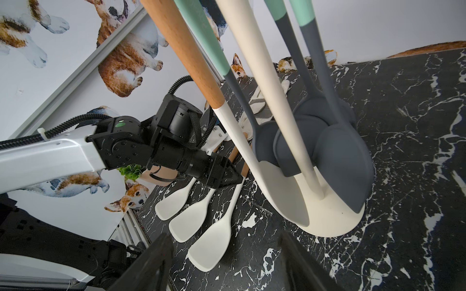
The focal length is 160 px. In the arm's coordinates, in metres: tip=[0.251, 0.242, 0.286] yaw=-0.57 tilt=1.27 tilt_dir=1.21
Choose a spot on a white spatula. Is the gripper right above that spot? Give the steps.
White spatula: at (207, 250)
Going straight down, the gripper lands at: (320, 283)
Offset right in the picture ≈ -0.213 m
Offset up in the picture ≈ 0.062 m
Picture right, in the arm's axes = (cos(yaw), sin(yaw)) = (cos(-0.57), sin(-0.57)) = (0.842, -0.540)
Picture up, in the arm's axes = (-sin(yaw), cos(yaw)) = (0.540, 0.842)
Move = offset right * picture right + offset up * picture up = -0.213 * (0.842, -0.540) + 0.062 * (0.540, 0.842) = (-0.146, 0.167) m
Goal = tip + move = (0.251, 0.242) + (-0.146, 0.167) = (0.105, 0.409) m
Length of the move = sqrt((-0.146)^2 + 0.167^2) = 0.222 m
Lined up (within 0.02 m)? 0.222 >= 0.02, so no
